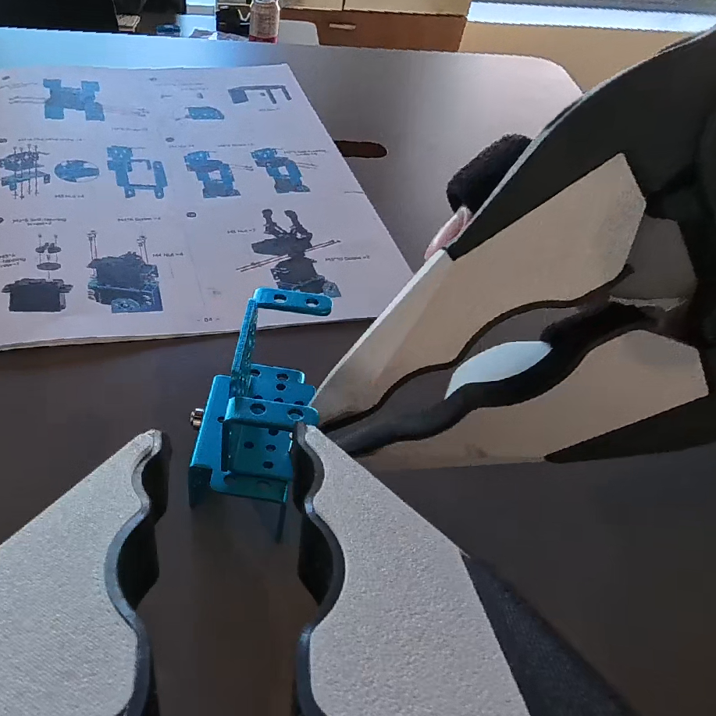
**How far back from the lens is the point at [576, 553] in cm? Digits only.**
22.1

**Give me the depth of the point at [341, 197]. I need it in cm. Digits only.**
37.7

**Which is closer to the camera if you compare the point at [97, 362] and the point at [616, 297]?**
point at [616, 297]

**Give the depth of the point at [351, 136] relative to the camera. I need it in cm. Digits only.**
43.6

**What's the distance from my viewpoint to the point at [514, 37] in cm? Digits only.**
330.0

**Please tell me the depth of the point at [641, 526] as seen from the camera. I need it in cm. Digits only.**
23.6

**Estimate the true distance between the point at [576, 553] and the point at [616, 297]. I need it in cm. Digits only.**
8.6

